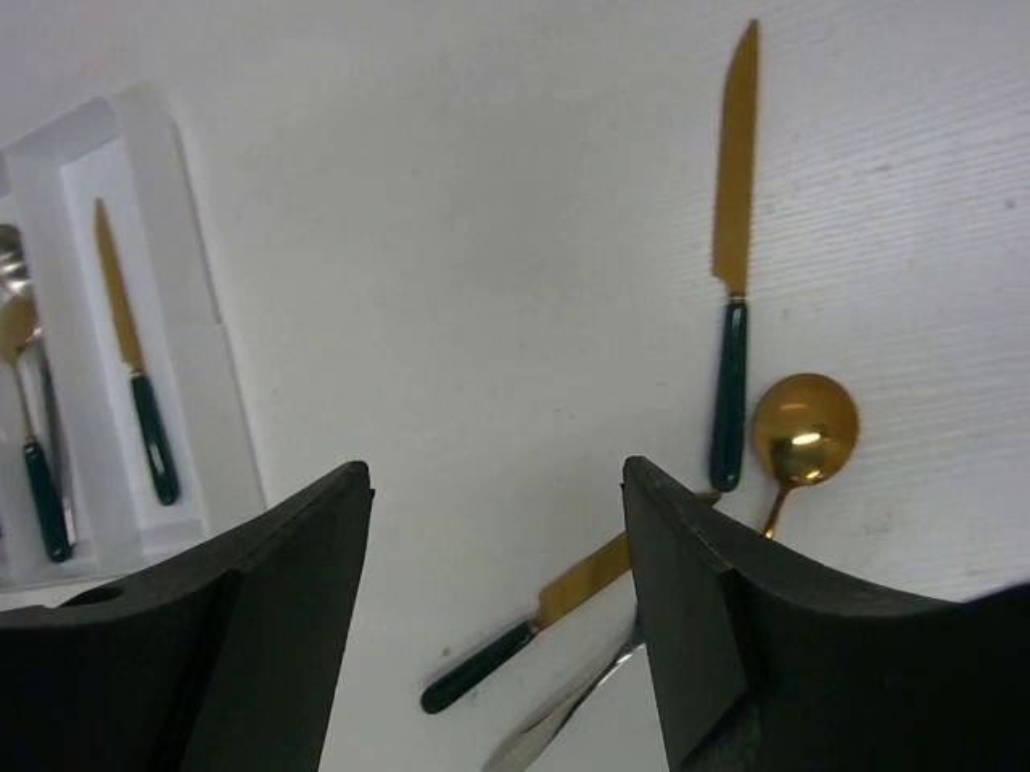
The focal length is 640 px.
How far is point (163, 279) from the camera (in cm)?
34.5
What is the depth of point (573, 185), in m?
0.294
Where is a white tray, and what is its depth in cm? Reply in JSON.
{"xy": [55, 168], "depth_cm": 40.2}
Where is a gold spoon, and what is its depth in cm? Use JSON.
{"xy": [807, 417], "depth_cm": 26.4}
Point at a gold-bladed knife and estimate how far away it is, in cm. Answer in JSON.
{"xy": [155, 441], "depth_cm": 38.3}
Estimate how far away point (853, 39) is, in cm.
24.9
